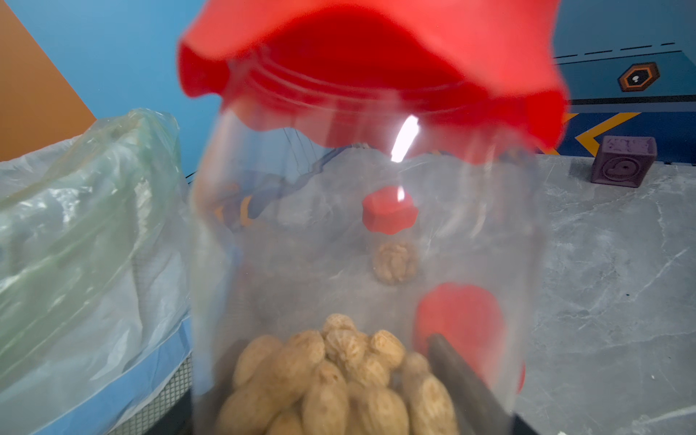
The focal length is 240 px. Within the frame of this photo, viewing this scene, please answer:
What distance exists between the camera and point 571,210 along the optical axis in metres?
0.39

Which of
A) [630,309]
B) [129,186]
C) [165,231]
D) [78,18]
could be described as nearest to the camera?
[129,186]

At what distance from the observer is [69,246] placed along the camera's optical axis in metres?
0.10

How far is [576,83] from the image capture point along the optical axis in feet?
1.55

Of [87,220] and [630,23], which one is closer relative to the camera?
[87,220]

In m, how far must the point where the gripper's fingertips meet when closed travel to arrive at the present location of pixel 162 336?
0.12

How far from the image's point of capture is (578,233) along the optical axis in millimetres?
352

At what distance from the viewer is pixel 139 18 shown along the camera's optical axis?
39.4 cm

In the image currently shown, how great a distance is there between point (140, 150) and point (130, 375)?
0.12 m

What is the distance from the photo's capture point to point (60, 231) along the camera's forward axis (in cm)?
9.9

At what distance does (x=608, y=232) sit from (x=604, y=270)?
0.07 metres

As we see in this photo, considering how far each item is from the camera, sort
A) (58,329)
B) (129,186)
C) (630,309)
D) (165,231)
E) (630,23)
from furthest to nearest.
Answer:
(630,23) → (630,309) → (165,231) → (129,186) → (58,329)

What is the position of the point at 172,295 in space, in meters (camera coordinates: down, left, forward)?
(0.050, 0.110, 0.158)

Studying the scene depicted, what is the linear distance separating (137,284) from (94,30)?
0.44 meters

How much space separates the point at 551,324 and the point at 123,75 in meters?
0.68

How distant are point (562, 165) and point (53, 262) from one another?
66.5cm

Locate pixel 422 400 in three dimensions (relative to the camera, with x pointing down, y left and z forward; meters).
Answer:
(0.048, -0.022, 0.067)

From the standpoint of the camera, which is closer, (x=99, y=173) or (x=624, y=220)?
(x=99, y=173)

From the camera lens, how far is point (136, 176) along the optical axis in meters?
0.13

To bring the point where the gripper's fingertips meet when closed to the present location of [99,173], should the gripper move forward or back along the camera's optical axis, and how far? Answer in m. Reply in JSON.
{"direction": "forward", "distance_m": 0.021}

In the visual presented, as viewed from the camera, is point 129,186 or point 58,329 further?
point 129,186

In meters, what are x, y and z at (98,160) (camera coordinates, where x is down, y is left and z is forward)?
(-0.025, 0.122, 0.122)

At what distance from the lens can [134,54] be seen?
39.7cm

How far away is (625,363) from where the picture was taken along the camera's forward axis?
0.776 ft

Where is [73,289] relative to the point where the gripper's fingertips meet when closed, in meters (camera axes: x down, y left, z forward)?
(-0.019, 0.116, 0.010)

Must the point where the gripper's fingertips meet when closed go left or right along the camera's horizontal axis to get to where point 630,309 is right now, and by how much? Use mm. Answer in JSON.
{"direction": "right", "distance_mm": 318}

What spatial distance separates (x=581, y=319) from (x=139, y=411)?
0.41m
